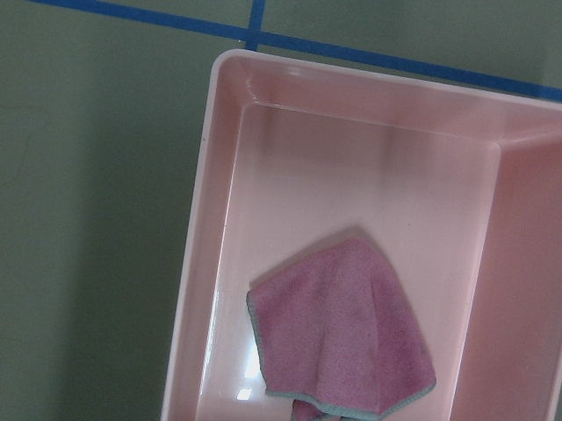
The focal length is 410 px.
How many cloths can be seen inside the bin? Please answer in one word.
One
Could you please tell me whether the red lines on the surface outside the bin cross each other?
The lines are actually blue, and they cross.
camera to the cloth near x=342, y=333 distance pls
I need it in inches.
approximately 12.6 inches
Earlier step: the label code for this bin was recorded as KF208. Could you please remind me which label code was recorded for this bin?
The label code recorded for this bin was KF208.
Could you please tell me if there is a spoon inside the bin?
No, there is no spoon.
